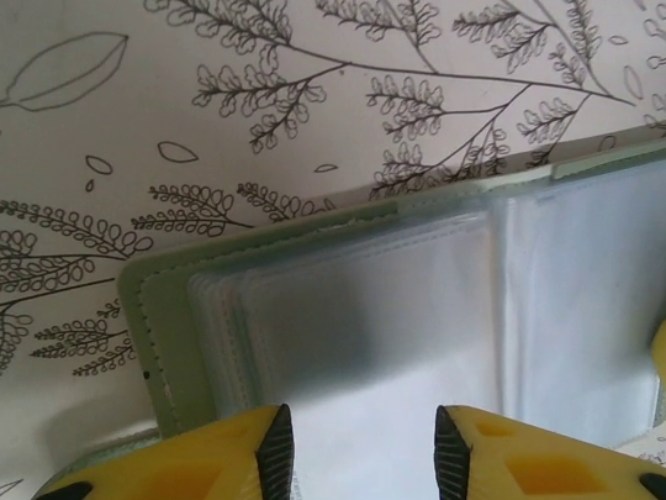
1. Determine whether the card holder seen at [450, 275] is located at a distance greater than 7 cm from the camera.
Yes.
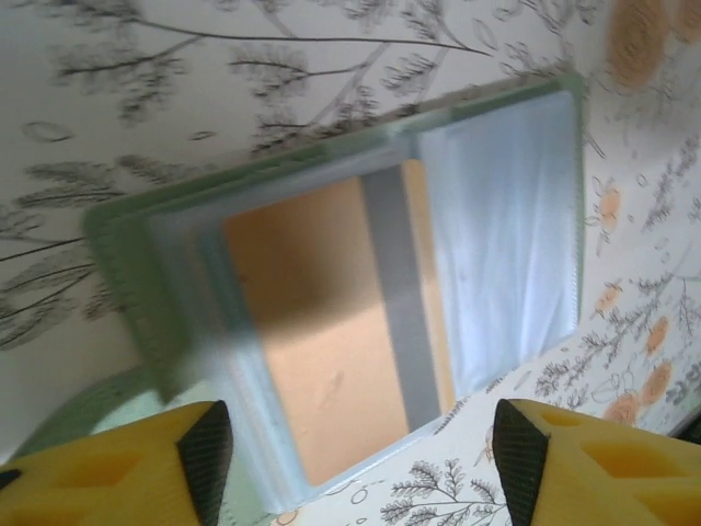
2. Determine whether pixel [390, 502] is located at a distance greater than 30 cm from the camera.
No.
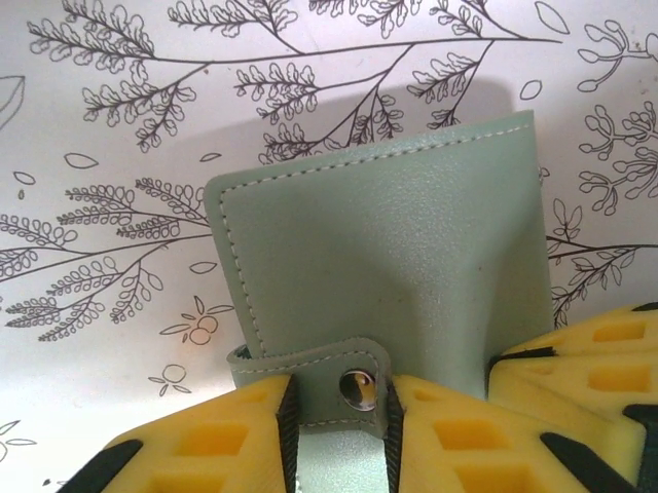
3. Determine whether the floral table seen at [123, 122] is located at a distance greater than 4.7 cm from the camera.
Yes.
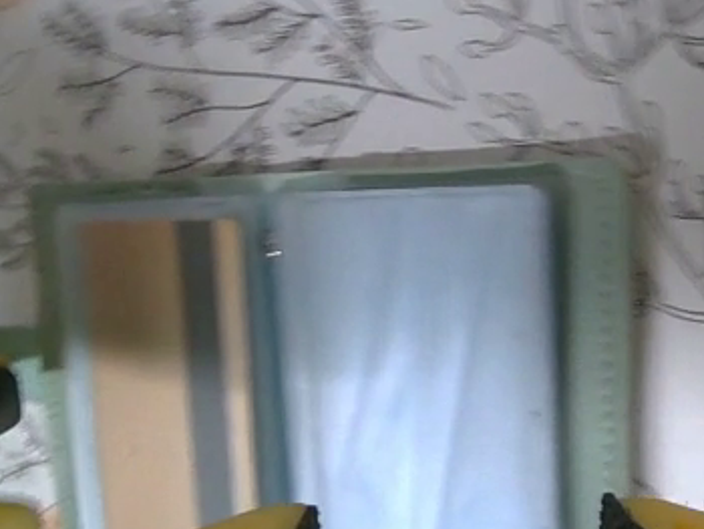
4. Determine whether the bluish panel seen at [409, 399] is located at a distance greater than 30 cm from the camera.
No.
